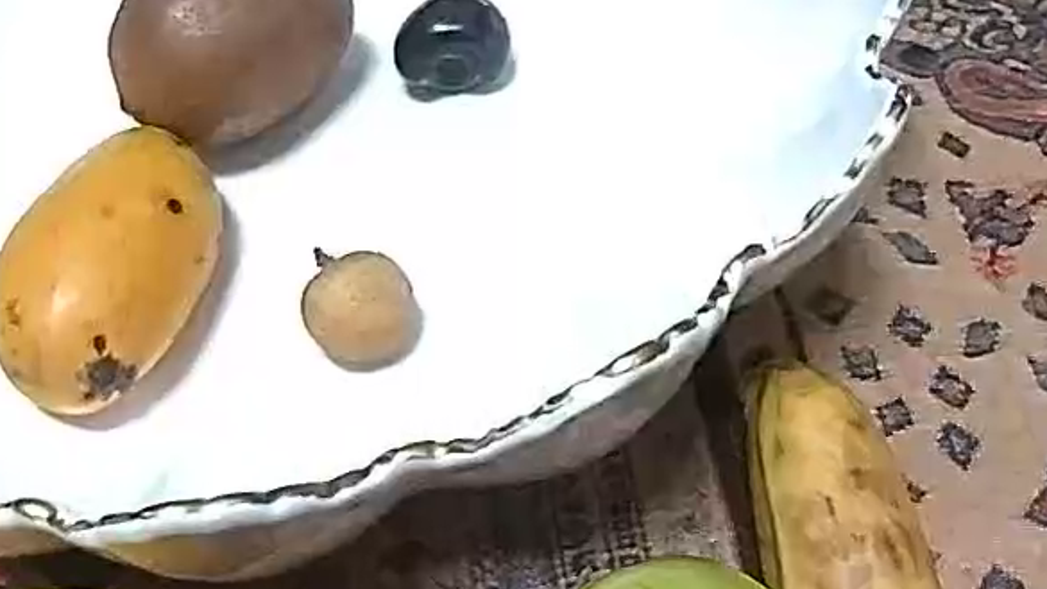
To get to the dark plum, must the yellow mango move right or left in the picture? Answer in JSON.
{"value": "right"}

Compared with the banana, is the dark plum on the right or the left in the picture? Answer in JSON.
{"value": "left"}

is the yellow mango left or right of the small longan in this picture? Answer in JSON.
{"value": "left"}

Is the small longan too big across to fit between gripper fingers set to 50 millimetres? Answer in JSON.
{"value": false}

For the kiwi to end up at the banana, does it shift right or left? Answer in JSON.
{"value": "right"}

